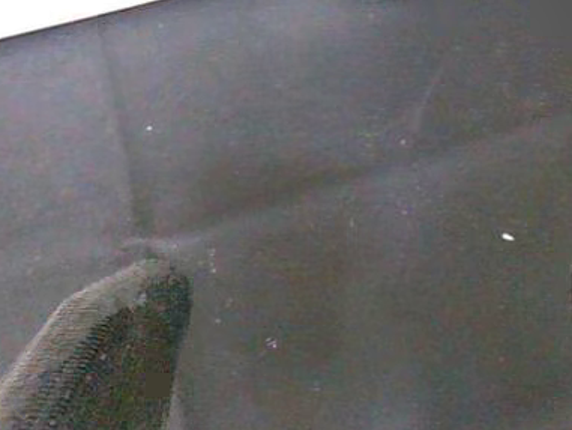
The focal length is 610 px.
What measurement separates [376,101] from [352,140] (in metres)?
0.02

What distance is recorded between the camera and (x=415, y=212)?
194 mm

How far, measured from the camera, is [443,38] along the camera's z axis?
21.6 cm

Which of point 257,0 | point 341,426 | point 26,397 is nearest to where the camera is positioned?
point 26,397

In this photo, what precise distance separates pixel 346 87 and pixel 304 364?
9.5cm

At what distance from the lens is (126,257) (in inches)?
7.76

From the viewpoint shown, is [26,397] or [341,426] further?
[341,426]

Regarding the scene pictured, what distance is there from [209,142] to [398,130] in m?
0.06

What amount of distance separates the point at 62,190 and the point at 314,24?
0.343 feet

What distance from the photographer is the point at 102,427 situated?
0.236 feet

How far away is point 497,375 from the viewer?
173 mm

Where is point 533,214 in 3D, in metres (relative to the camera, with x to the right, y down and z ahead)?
(0.080, 0.000, 0.190)

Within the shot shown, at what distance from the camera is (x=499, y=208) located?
19.2cm

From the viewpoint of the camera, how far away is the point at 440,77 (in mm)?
211

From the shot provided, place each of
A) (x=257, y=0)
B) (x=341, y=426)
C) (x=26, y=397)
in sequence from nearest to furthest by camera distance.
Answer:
(x=26, y=397) < (x=341, y=426) < (x=257, y=0)

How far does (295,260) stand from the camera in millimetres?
192

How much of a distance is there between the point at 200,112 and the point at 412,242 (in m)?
0.09

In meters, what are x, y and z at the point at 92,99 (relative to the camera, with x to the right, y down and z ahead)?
(-0.067, -0.040, 0.219)

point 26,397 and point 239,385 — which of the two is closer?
point 26,397

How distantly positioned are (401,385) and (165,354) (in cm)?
10.4

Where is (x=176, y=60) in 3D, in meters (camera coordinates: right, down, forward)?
(-0.039, -0.055, 0.221)

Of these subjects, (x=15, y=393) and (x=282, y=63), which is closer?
(x=15, y=393)

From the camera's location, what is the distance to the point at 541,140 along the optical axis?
199 millimetres
